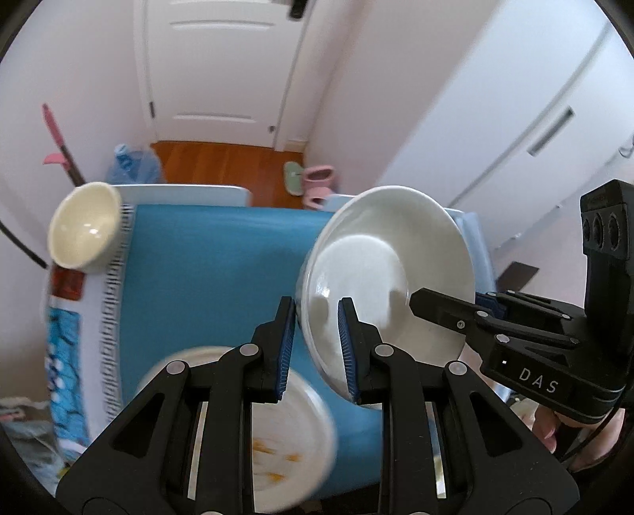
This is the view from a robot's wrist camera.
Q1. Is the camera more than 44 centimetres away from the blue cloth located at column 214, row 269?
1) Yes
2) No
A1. 2

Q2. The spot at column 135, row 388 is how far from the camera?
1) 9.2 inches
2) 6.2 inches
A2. 2

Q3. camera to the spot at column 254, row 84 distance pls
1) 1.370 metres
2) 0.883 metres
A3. 2

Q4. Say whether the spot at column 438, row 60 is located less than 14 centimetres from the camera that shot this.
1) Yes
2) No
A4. 2

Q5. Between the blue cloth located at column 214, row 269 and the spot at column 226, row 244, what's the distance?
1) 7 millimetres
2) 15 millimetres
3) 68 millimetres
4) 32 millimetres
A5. 4

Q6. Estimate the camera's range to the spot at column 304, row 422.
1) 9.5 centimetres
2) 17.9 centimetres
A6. 2

